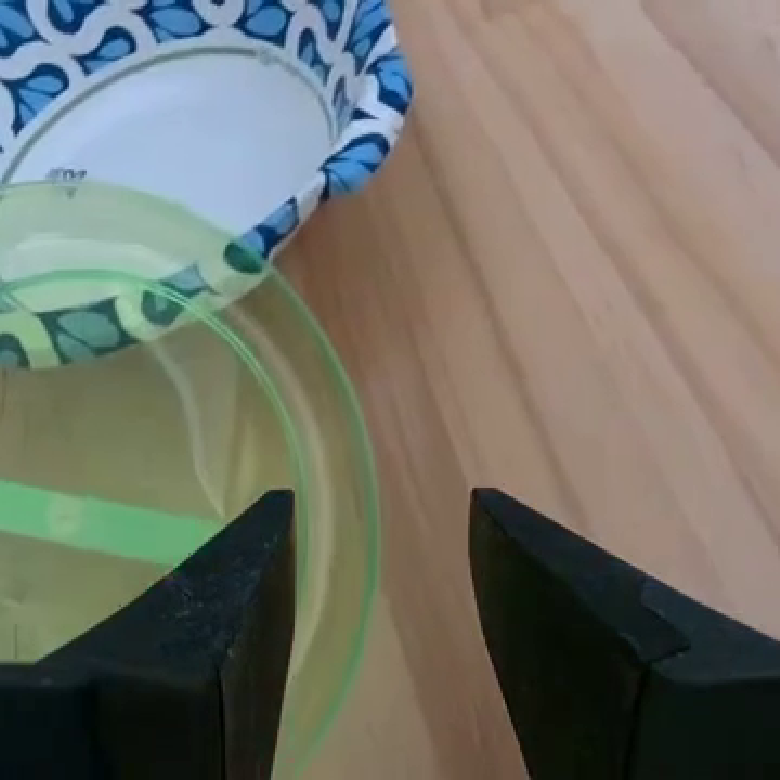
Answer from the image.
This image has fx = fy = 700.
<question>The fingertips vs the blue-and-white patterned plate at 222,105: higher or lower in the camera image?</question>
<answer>lower</answer>
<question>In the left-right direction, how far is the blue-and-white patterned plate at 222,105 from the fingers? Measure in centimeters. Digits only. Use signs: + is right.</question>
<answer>-4.9</answer>
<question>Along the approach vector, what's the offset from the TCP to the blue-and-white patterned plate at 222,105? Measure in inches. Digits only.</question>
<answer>7.4</answer>
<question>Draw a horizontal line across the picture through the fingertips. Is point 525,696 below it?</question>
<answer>yes</answer>
